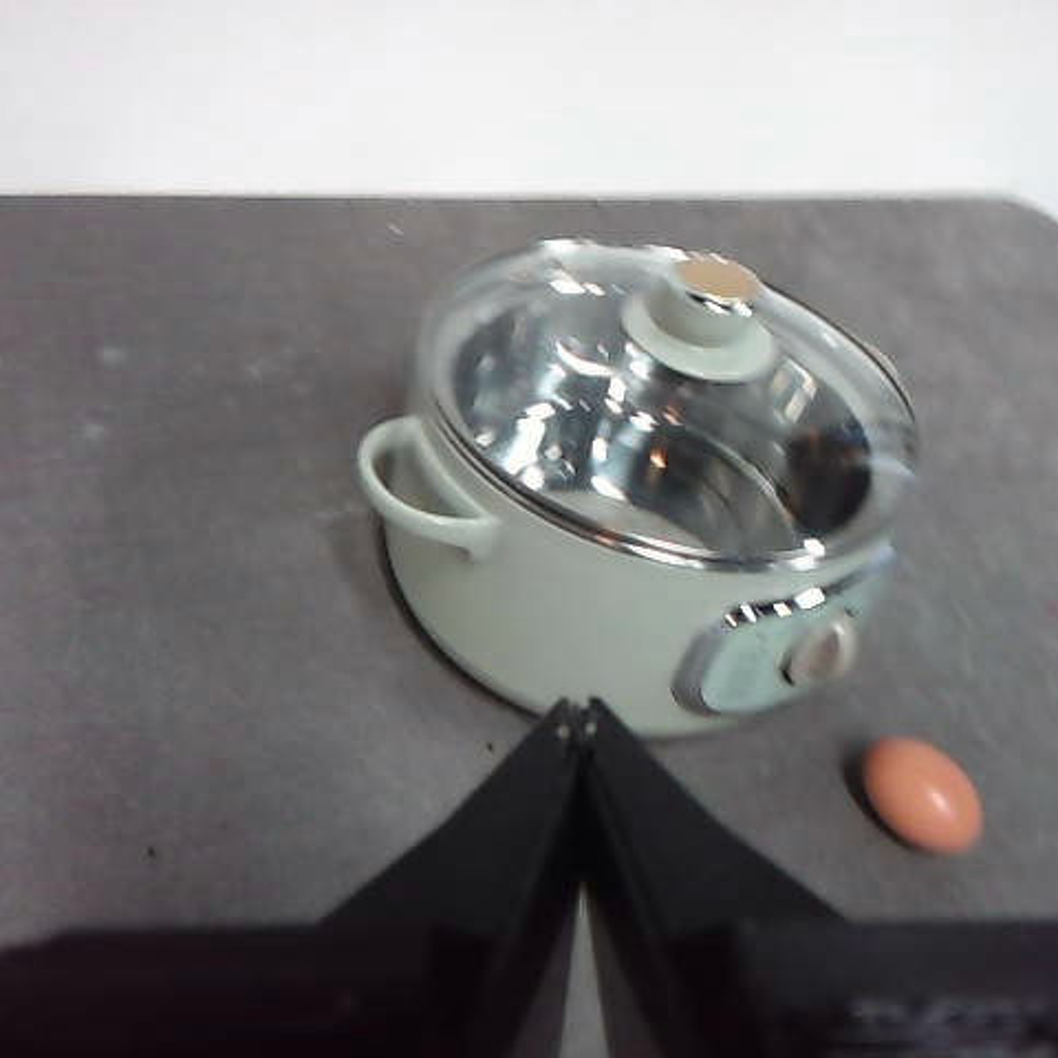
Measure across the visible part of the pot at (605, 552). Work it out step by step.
Real span ≈ 21.4 cm
Edges: (411, 405), (881, 577)
Span in the image = √((881 - 411)² + (577 - 405)²) = 500 px
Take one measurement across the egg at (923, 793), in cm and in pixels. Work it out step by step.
Real span ≈ 4.5 cm
Edges: (889, 828), (955, 762)
Span in the image = √((955 - 889)² + (828 - 762)²) = 93 px
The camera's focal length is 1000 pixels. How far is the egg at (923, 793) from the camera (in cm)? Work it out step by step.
Distance from the camera = focal length · real span / span in the image = 1000 · 4.5 / 93 = 48.4 cm
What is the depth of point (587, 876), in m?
0.11
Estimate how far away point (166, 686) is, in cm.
45.0
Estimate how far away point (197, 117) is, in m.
0.73
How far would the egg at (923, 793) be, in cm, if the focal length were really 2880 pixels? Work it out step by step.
Distance from the camera = focal length · real span / span in the image = 2880 · 4.5 / 93 = 139.4 cm
